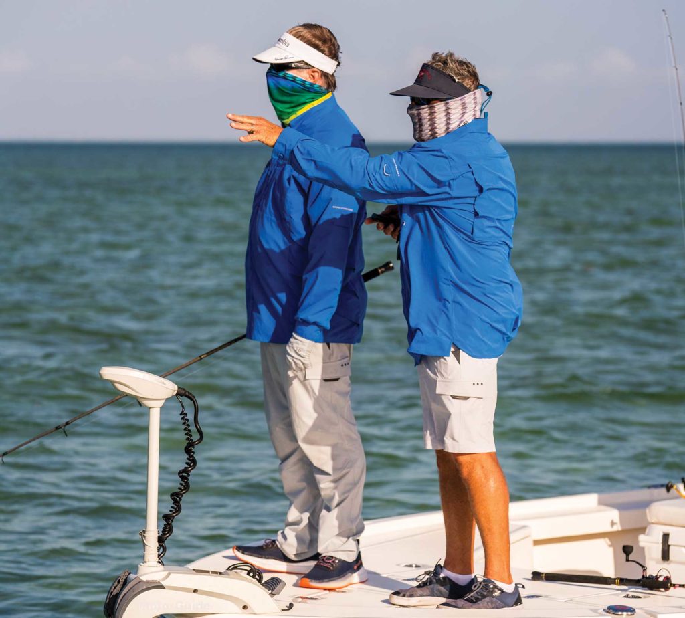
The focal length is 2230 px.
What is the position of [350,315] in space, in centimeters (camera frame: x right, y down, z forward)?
(3, 2, 841)

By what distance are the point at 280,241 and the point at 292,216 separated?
0.45ft

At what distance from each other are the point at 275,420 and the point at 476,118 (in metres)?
1.81

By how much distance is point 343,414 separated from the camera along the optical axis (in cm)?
845

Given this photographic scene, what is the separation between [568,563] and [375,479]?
19.5 ft

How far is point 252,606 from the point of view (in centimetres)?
747

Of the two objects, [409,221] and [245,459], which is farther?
[245,459]

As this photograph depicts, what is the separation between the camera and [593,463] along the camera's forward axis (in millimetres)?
17844

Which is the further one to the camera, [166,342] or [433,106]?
[166,342]

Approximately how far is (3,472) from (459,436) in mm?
9656

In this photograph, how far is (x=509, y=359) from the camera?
87.6 ft

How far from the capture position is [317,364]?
8.21m

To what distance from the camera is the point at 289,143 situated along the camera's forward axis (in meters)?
7.44

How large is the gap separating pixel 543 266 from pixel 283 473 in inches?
1459

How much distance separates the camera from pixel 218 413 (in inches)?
810

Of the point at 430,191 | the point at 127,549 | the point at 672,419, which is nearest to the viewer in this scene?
the point at 430,191

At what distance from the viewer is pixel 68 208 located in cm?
7906

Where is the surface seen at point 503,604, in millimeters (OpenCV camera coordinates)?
(545, 1003, 7543)

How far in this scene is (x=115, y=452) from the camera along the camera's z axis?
58.0 ft

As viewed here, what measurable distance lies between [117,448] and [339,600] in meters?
10.1

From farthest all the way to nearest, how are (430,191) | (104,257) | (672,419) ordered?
(104,257) > (672,419) > (430,191)

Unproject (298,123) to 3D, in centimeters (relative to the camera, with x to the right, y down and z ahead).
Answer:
(-16, -70, 837)

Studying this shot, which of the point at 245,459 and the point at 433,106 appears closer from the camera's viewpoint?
the point at 433,106
